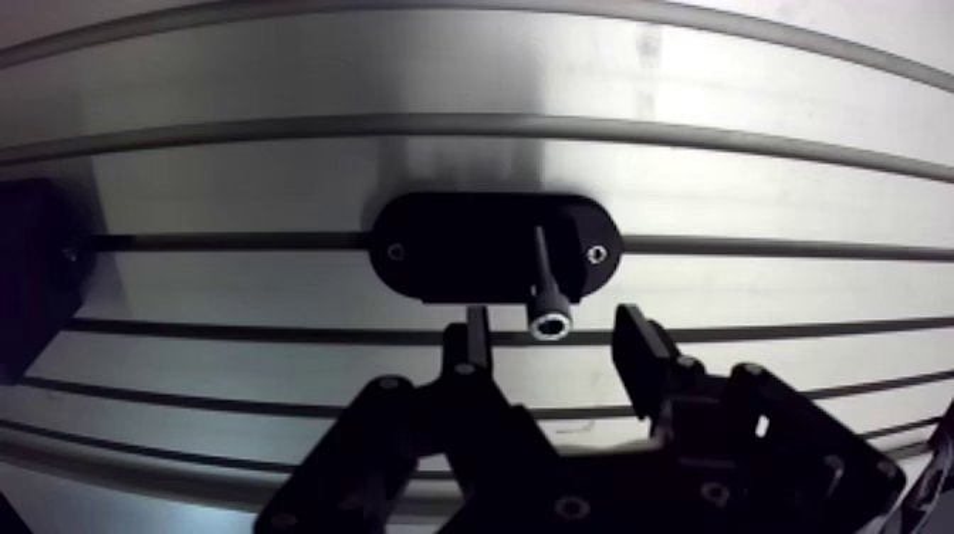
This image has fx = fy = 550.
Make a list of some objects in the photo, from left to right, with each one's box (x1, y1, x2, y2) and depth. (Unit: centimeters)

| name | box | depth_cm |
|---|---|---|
| black oval plate | [369, 192, 623, 304] | 21.8 |
| metal socket head bolt | [530, 311, 572, 341] | 18.9 |
| metal socket head bolt | [586, 244, 609, 264] | 22.2 |

